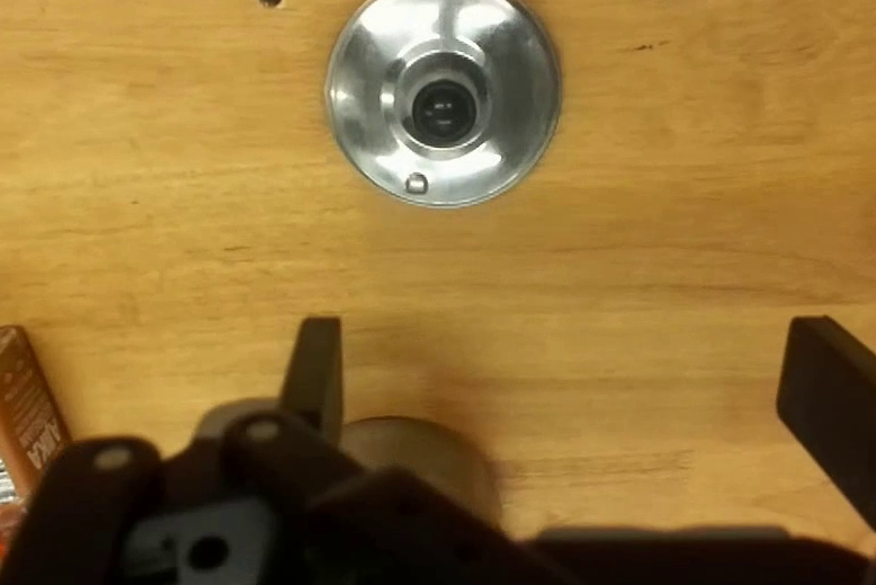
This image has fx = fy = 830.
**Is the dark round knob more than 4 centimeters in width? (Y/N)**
N

